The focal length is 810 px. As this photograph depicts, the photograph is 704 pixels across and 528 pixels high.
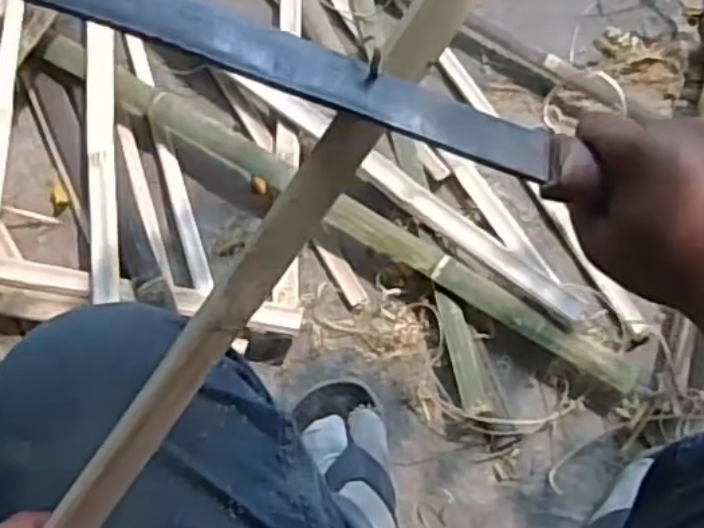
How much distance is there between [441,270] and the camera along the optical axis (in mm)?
852

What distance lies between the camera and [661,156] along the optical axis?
1.238 feet

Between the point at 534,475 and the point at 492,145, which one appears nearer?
the point at 492,145

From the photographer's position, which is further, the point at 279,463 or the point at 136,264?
the point at 136,264

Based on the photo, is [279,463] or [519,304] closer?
[279,463]

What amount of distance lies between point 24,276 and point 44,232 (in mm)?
81

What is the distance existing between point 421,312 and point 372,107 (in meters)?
0.495

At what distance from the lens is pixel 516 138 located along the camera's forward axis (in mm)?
411

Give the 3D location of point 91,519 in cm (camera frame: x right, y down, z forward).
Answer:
(-12.2, 12.0, 38.4)

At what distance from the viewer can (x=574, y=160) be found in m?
0.400

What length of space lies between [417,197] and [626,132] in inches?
19.65

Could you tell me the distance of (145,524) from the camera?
1.355 ft

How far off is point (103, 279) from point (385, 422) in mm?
333

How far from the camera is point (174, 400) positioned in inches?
15.43

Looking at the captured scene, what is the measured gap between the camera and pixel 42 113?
980 millimetres

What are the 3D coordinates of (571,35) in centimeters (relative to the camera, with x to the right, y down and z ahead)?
(27.4, -28.4, 99.2)

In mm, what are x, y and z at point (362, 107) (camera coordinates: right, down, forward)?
(5, -76, 392)

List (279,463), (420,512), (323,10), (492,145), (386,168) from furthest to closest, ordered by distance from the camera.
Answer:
(323,10), (386,168), (420,512), (279,463), (492,145)

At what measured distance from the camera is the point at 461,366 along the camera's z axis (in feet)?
2.722

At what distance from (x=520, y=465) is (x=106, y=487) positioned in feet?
1.729

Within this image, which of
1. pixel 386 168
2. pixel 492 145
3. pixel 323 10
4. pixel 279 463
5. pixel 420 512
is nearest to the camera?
pixel 492 145

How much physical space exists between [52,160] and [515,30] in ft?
1.916

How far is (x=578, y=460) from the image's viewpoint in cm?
81.2
